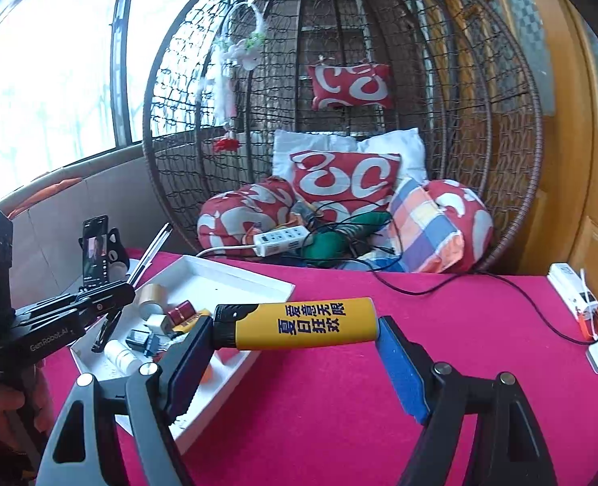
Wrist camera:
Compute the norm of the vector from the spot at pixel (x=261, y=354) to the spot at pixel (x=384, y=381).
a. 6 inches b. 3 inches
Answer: a
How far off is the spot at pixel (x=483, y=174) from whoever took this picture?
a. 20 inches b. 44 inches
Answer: a
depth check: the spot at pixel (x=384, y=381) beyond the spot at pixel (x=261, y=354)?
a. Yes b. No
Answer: b
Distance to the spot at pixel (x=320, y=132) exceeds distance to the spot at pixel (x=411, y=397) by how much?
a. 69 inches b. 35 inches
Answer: b
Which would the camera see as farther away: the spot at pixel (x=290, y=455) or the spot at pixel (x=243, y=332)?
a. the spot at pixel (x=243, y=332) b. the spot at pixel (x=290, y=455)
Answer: b
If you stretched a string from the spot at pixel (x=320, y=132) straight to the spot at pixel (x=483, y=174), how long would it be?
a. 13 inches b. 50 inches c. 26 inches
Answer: c
